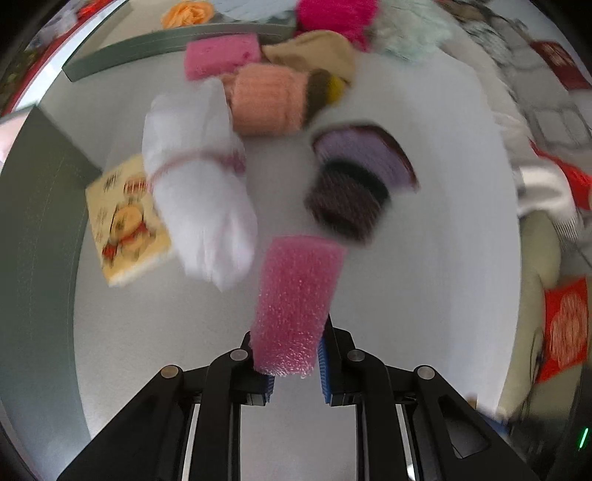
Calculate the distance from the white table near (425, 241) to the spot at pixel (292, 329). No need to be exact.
0.16 m
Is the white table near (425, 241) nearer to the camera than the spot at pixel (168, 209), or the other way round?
The spot at pixel (168, 209)
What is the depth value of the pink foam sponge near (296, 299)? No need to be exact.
0.07 m
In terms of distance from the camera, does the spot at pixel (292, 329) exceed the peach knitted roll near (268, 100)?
No
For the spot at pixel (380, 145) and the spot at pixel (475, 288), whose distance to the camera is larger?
The spot at pixel (475, 288)
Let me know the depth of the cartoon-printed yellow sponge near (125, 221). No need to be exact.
0.11 m
